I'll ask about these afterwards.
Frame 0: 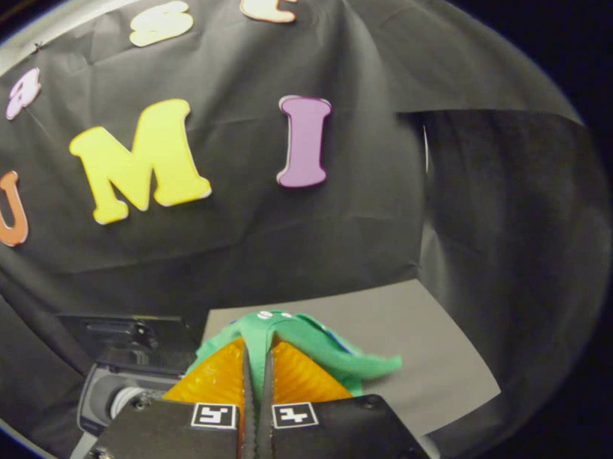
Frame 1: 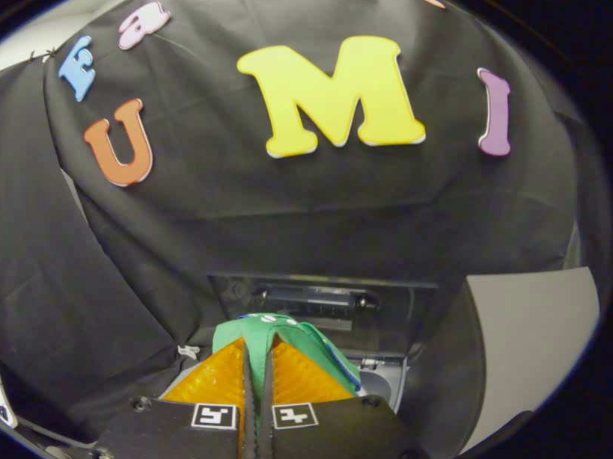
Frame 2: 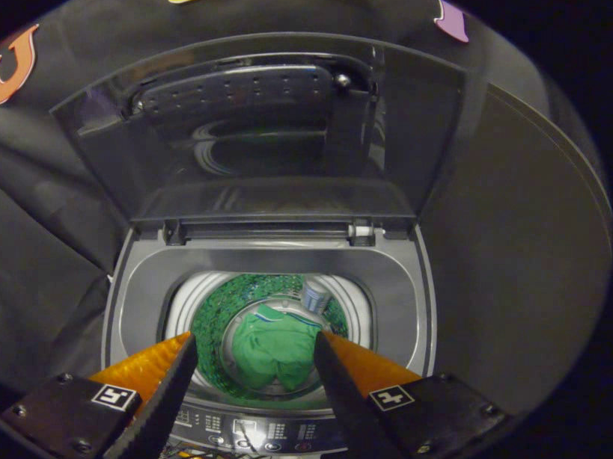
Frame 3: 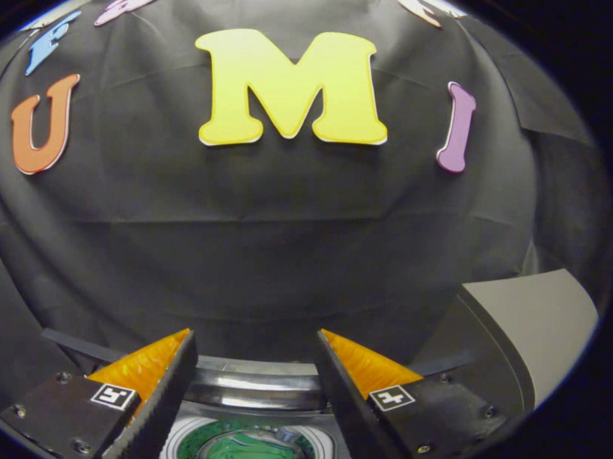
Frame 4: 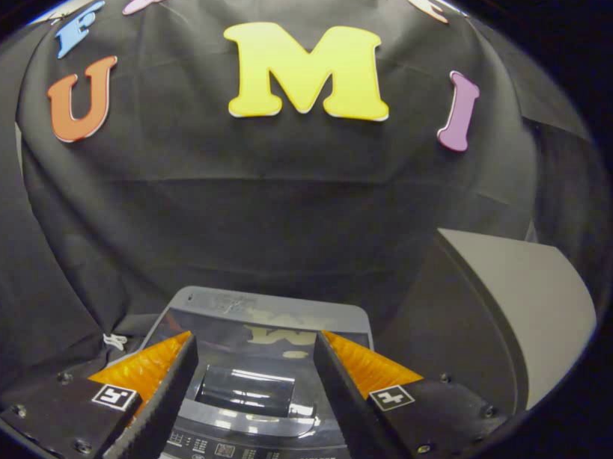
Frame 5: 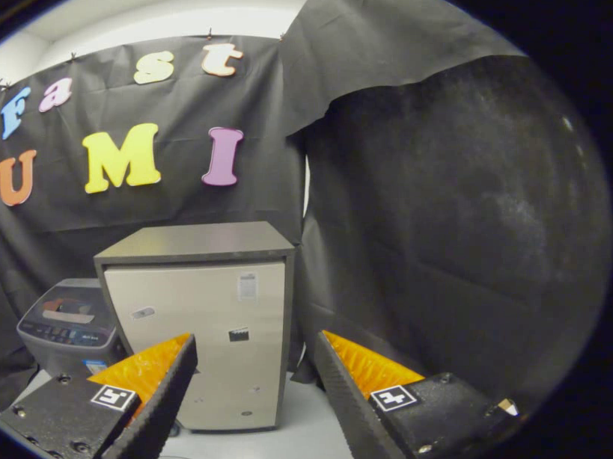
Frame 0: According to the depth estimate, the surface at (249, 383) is 81 millimetres from the camera.
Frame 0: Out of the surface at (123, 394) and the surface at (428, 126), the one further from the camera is the surface at (428, 126).
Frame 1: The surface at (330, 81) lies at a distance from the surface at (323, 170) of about 240 millimetres.
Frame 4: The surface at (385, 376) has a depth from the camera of 88 millimetres.
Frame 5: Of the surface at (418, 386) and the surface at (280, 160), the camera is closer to the surface at (418, 386).
